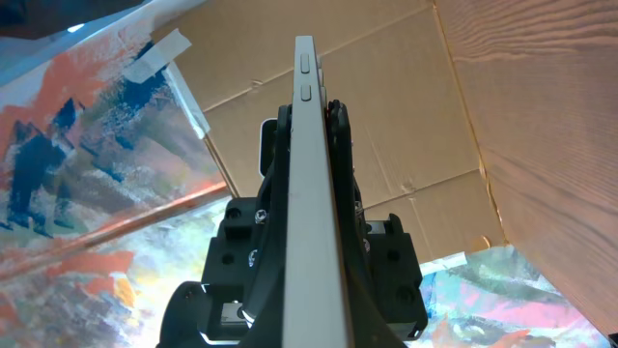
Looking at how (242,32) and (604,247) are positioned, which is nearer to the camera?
(604,247)

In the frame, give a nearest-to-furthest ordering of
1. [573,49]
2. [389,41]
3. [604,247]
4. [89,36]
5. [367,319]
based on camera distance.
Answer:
[367,319]
[573,49]
[604,247]
[389,41]
[89,36]

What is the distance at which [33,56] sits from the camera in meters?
0.74

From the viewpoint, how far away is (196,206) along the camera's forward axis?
81.9 centimetres

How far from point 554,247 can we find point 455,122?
311 millimetres

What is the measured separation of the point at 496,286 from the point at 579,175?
0.55 metres

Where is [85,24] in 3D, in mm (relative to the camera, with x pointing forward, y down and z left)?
(702, -334, 499)

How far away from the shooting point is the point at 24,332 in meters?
1.00

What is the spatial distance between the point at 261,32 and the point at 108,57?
14.49 inches

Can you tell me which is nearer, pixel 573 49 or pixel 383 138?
pixel 573 49

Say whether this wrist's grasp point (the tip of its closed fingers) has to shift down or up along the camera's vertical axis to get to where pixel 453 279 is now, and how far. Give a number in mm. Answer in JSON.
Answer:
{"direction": "down", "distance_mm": 249}

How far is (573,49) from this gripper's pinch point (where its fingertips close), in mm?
383

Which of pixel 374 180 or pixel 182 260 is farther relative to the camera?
pixel 182 260

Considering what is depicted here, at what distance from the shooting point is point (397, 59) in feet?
2.19

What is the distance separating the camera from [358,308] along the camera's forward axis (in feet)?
0.23

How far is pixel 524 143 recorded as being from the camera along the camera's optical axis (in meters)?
0.49

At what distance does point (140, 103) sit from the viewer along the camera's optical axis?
746 mm

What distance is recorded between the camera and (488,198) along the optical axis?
2.448ft

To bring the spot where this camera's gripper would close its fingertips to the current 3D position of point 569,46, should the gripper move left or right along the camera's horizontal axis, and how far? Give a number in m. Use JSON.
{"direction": "right", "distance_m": 0.271}

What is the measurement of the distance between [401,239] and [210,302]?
0.10 metres

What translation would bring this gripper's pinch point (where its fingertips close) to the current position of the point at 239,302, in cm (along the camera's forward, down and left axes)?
(5.3, 2.6, 3.1)

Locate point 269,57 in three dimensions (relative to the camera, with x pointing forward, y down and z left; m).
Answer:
(0.682, -0.250, 0.079)

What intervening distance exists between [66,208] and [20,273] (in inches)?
11.60

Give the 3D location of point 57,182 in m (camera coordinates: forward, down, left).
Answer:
(0.837, 0.026, 0.670)

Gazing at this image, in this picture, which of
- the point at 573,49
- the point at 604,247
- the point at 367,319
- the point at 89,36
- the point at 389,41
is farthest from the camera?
the point at 89,36

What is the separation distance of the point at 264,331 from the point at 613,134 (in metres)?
0.40

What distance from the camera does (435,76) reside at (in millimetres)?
673
